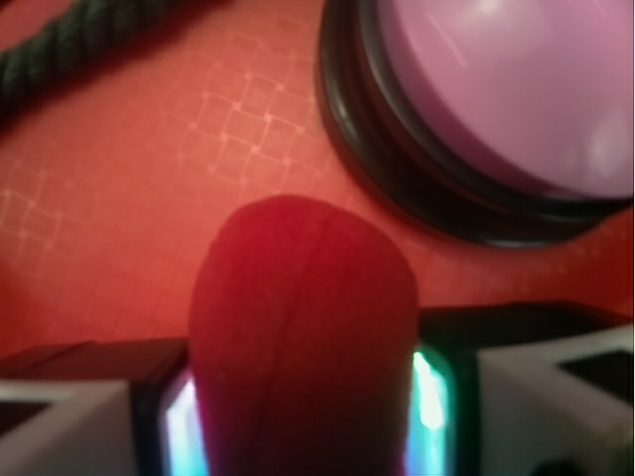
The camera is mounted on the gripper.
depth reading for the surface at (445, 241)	79 millimetres
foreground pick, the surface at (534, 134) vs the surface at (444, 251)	The surface at (534, 134)
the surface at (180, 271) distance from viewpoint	79 millimetres
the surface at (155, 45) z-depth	79 millimetres
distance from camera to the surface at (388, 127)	61 millimetres
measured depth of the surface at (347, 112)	68 millimetres
